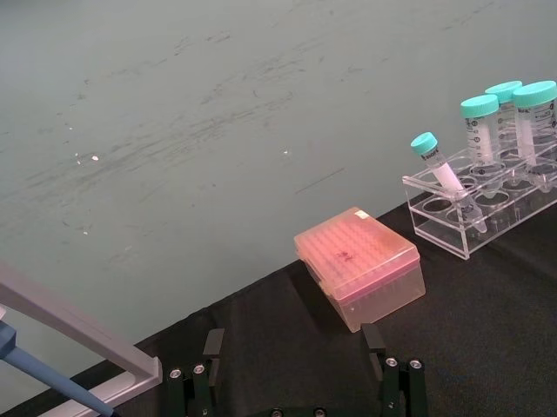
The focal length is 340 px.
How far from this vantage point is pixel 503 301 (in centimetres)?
27.8

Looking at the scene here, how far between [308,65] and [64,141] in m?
0.45

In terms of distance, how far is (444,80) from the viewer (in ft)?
2.46

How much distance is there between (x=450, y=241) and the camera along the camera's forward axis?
0.36 m

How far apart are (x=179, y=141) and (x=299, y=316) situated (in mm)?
406

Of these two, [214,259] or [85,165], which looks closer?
[85,165]

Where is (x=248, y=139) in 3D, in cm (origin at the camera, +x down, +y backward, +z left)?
(-12.2, -65.3, 6.0)

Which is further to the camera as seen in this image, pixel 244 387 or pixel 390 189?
pixel 390 189

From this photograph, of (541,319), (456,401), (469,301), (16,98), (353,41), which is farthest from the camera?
(353,41)

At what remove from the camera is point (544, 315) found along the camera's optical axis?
10.09 inches

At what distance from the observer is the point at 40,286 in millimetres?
270

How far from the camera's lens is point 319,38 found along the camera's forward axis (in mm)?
642

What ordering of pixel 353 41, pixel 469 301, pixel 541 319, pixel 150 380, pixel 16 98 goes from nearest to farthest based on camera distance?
pixel 541 319 → pixel 469 301 → pixel 150 380 → pixel 16 98 → pixel 353 41

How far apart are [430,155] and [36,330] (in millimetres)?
727

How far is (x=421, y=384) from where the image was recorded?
0.431 ft

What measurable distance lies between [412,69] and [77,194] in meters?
0.70

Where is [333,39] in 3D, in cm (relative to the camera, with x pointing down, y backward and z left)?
(-31.3, -65.0, -10.3)

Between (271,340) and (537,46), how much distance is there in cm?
92.8

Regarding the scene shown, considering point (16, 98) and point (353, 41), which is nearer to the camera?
point (16, 98)

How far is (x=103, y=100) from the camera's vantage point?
1.842 ft

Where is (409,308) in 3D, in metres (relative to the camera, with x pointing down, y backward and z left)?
(0.094, -0.302, -0.115)

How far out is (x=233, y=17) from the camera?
0.59m

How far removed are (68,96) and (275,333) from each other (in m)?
0.49
